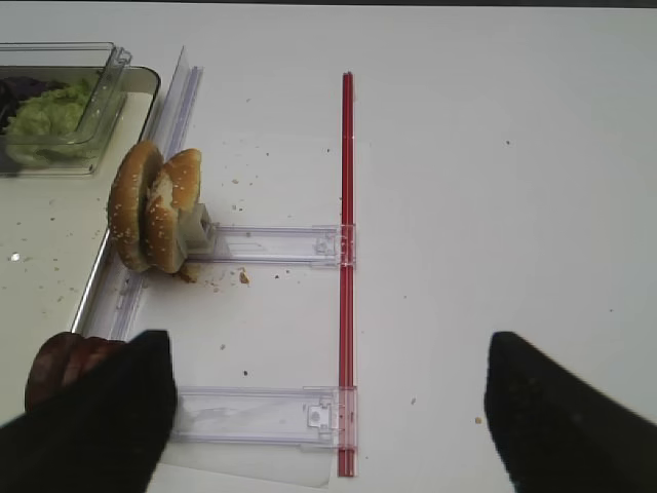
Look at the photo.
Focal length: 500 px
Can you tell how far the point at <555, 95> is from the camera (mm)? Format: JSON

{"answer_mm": 526}

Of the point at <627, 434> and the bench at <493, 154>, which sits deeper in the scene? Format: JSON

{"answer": "bench at <493, 154>"}

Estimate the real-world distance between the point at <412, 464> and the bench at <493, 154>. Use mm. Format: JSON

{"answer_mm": 288}

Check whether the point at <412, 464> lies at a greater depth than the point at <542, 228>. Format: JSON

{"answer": false}

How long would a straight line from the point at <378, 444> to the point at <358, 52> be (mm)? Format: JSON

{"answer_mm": 419}

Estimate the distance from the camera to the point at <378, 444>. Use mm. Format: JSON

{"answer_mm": 319}

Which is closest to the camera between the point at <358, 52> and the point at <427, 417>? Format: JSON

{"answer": "point at <427, 417>"}

